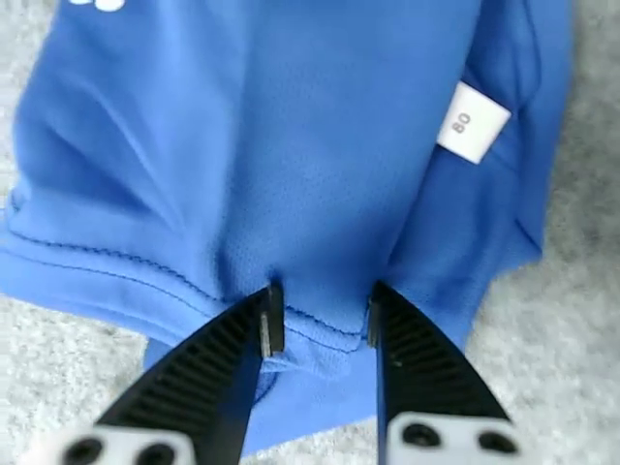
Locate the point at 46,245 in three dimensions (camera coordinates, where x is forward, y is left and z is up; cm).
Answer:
(15.2, 8.7, -0.6)

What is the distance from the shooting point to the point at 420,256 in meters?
0.148

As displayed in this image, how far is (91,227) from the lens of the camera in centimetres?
14.7

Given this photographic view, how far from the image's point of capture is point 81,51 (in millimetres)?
140

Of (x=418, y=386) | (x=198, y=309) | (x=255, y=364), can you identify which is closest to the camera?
(x=418, y=386)

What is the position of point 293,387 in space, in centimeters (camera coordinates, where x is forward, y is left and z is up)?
(16.2, 0.2, -5.9)

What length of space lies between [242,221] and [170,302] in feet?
0.129

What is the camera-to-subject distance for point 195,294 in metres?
0.144

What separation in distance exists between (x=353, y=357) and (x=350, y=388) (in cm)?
1.6

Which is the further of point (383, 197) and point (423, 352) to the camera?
point (383, 197)

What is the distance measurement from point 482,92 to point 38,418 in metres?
0.238

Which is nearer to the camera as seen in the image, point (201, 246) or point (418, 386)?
point (418, 386)

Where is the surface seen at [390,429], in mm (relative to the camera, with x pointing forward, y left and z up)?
(74, -16, -34)

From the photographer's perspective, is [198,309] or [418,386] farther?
[198,309]

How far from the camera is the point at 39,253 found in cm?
15.4

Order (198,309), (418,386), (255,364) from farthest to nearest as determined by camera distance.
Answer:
(198,309) → (255,364) → (418,386)

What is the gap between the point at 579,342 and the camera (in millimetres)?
149

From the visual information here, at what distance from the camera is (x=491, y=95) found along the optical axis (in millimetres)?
132

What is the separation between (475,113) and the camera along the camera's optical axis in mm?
128

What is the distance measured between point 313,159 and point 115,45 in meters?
0.073

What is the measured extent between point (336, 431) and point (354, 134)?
0.393 ft

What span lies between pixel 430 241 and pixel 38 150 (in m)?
0.131

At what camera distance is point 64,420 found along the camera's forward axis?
0.683ft
